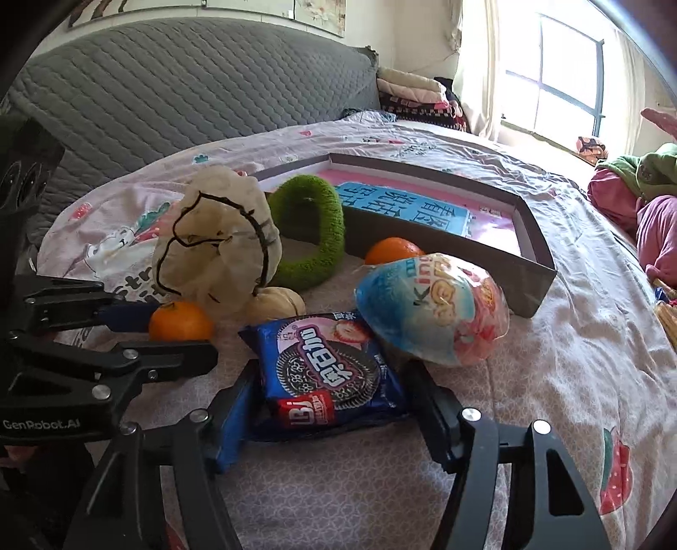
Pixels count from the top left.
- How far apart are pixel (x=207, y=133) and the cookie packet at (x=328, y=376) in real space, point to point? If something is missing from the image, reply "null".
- Looks like 35.0 inches.
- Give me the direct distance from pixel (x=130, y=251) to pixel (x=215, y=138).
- Somewhere around 28.0 inches.
